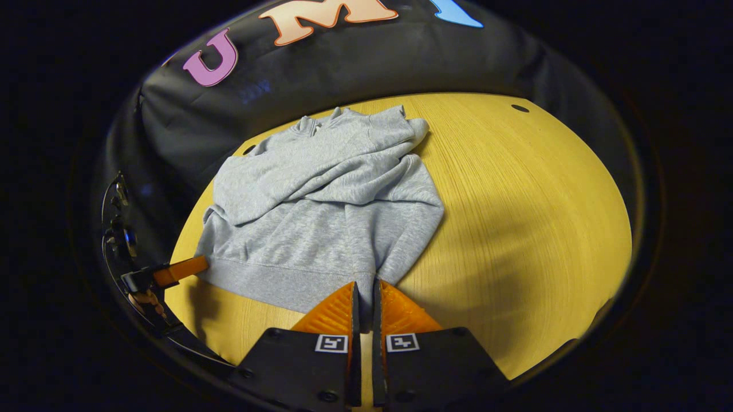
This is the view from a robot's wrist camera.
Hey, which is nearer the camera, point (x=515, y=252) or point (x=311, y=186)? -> Point (x=515, y=252)
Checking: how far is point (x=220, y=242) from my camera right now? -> 8 inches
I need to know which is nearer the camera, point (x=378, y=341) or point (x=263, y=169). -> Point (x=378, y=341)
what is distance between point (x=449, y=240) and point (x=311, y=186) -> 7 inches
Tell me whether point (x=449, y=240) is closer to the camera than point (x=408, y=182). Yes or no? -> Yes
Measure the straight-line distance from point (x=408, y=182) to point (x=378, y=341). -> 7 inches
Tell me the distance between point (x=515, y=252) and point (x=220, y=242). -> 15 inches
